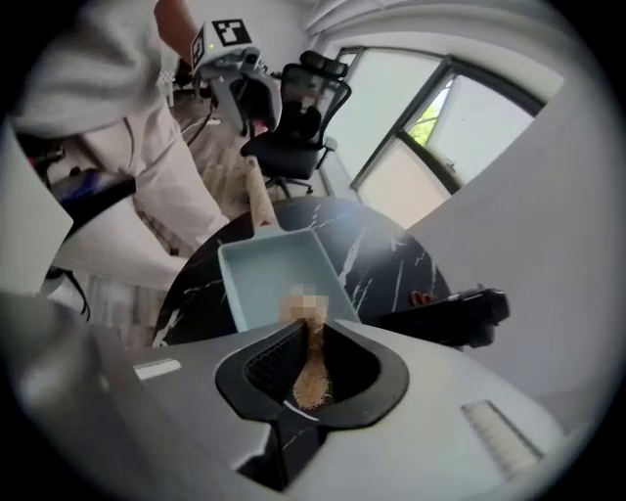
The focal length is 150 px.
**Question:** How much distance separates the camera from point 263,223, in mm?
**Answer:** 236

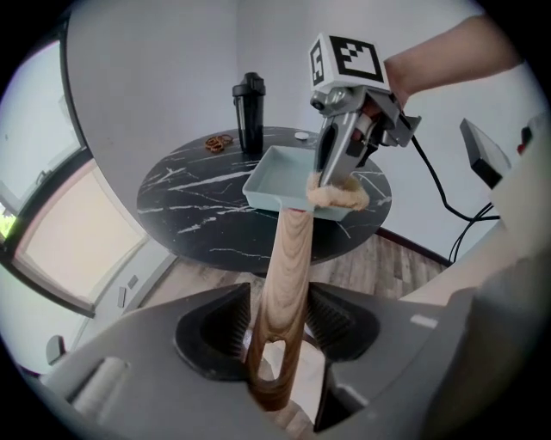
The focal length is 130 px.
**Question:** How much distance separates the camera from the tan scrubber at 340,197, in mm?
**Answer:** 145

